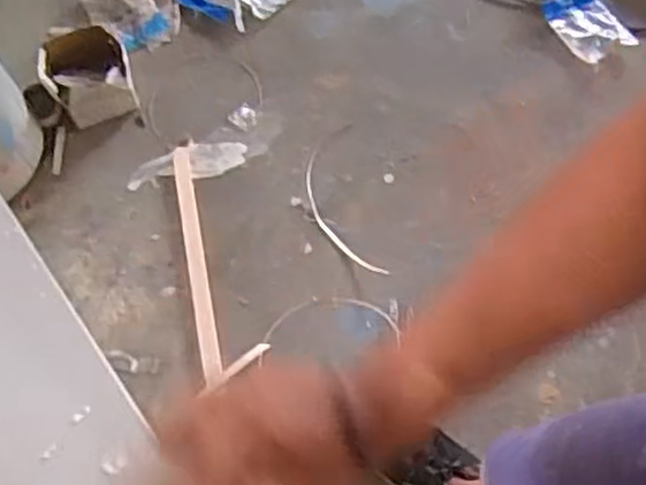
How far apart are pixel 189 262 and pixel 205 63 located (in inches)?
16.74

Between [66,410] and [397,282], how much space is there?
95.1cm

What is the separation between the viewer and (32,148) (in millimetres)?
1456

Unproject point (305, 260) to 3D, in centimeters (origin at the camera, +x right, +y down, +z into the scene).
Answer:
(-2.9, 3.0, 141.6)

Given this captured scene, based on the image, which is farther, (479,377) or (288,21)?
(288,21)

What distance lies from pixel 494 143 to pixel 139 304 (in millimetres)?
702

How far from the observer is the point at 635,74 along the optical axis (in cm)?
155.4

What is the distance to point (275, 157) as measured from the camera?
4.940 feet

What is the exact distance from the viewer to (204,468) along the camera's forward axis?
0.427 meters

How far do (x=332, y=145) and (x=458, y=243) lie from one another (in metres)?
0.296

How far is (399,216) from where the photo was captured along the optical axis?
149.6cm

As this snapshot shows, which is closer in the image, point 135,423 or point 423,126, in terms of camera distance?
point 135,423

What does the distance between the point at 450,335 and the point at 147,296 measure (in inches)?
41.24

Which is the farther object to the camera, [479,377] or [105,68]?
[105,68]

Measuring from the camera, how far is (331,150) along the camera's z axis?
151.2 centimetres

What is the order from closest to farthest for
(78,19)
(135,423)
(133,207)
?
(135,423) → (133,207) → (78,19)

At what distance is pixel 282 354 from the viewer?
4.399 feet

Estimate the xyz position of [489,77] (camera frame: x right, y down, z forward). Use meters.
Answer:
(0.326, -0.322, 1.559)

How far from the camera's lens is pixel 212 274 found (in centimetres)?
141.2

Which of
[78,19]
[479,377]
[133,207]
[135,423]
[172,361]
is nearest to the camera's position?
[479,377]

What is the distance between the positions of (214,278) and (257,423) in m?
0.991

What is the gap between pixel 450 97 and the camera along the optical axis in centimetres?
154.7

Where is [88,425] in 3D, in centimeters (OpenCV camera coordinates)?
(-13.3, 10.3, 47.3)
